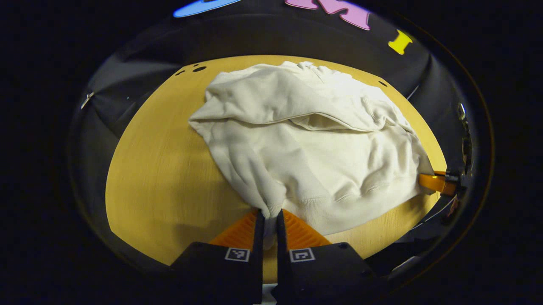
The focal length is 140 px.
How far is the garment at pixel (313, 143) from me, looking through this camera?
It's roughly 17.8 centimeters from the lens.

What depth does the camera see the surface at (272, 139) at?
Roughly 17.6 centimeters.

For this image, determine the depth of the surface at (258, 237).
Roughly 8.4 centimeters.

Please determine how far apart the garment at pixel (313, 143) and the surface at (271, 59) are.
About 44.3 centimeters apart.

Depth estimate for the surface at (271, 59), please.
The surface at (271, 59) sits about 38.3 centimeters away.

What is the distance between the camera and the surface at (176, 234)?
That's 11.2 centimeters.

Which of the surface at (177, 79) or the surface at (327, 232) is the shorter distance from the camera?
Pretty sure it's the surface at (327, 232).

